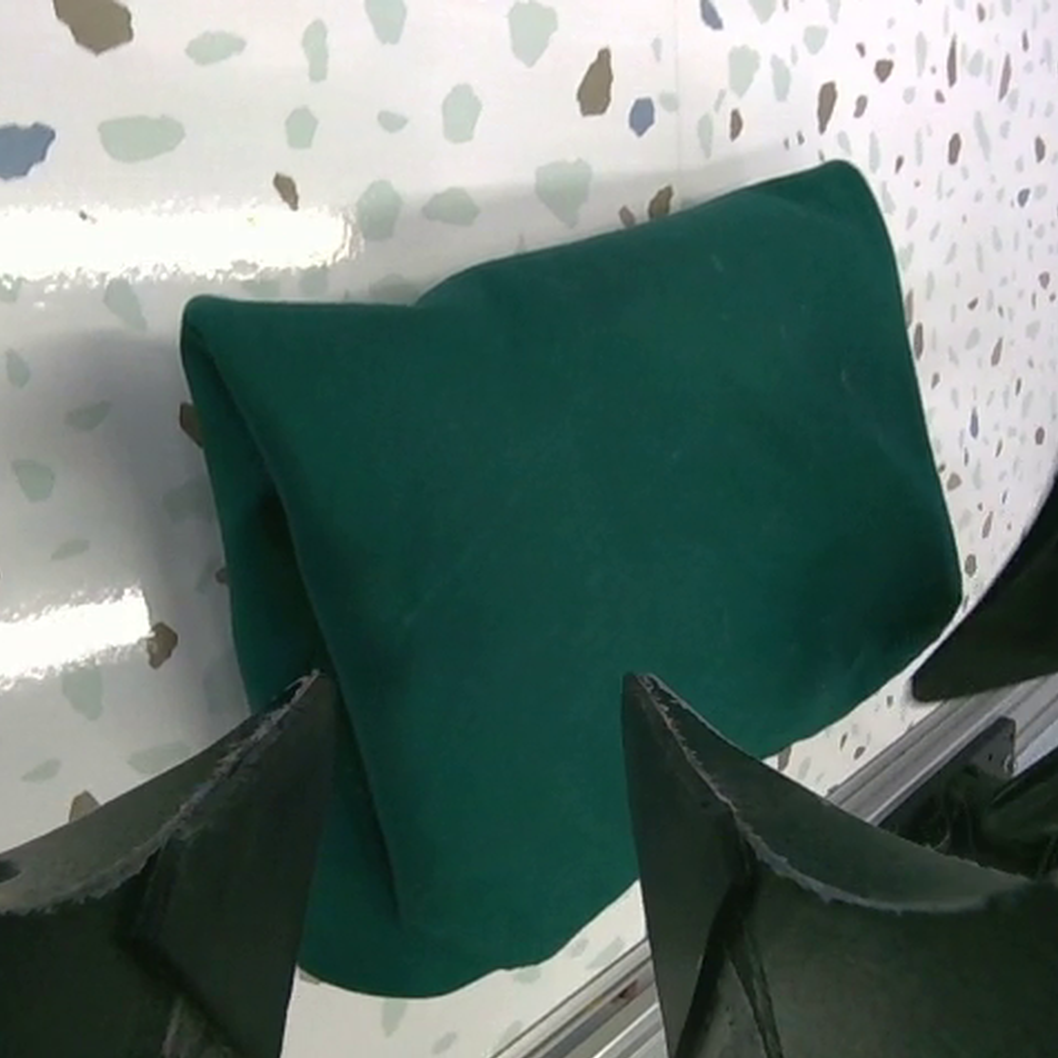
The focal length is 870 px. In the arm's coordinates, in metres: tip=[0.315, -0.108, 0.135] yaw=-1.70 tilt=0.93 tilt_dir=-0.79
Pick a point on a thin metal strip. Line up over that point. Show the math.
Thin metal strip: at (605, 1023)
Where the gripper would land: (295, 607)
Offset right in the picture ≈ 0.173 m
Offset up in the picture ≈ -0.234 m
Picture right, in the arm's axes = (cos(yaw), sin(yaw)) = (cos(-1.70), sin(-1.70)) = (-0.129, -0.992)
Picture up, in the arm's axes = (-sin(yaw), cos(yaw)) = (0.992, -0.129)
Move = offset right × picture right + offset up × picture up = 0.173 × (-0.129, -0.992) + (-0.234) × (0.992, -0.129) = (-0.254, -0.141) m
Target = tip + move = (0.315, -0.108) + (-0.254, -0.141) = (0.061, -0.249) m
Distance to move = √((-0.254)² + (-0.141)²) = 0.291 m
Lined up to begin with (within 0.02 m)? 0.291 ≥ 0.02, so no
